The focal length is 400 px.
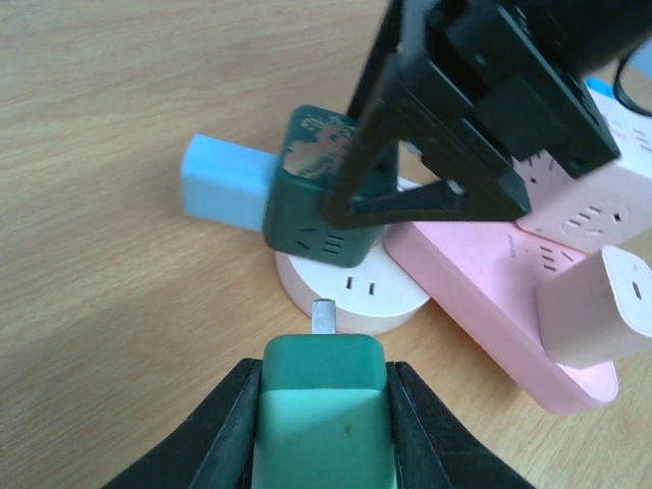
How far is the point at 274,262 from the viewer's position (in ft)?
0.81

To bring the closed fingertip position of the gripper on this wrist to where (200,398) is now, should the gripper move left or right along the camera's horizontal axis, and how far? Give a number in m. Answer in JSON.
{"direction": "left", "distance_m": 0.061}

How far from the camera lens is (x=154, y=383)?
7.67 inches

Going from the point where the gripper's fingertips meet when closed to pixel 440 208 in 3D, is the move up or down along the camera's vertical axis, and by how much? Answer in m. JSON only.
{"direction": "up", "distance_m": 0.046}

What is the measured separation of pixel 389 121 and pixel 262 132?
0.20 m

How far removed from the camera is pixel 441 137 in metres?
0.11

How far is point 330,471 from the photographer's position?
0.240 ft

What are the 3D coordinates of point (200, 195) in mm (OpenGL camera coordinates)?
(-59, 22, -191)

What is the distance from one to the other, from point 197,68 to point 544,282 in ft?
0.97

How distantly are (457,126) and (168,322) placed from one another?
0.570ft

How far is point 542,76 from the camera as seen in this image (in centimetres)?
9.9

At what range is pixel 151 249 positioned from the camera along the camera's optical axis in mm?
232

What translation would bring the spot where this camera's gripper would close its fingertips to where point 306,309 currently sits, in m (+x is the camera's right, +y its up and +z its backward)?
(-0.010, -0.005, -0.131)

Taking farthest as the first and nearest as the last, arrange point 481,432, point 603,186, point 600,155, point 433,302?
point 433,302 > point 481,432 > point 603,186 > point 600,155

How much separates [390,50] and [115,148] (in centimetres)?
19.0

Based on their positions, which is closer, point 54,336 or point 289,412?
point 289,412

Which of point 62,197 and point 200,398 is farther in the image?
point 62,197

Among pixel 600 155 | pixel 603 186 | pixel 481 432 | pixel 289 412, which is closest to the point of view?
pixel 289 412

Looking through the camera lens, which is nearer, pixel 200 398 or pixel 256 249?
pixel 200 398

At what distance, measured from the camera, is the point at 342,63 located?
1.229ft

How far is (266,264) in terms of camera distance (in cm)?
24.4

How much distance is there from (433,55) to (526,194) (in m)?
0.06

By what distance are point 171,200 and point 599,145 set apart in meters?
0.22

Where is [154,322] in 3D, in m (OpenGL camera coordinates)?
(-0.089, -0.043, -0.210)

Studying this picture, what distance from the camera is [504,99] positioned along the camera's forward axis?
105mm

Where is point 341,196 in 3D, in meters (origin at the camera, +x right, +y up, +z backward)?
(0.007, 0.018, -0.157)

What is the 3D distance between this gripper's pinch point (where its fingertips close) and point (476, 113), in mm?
82
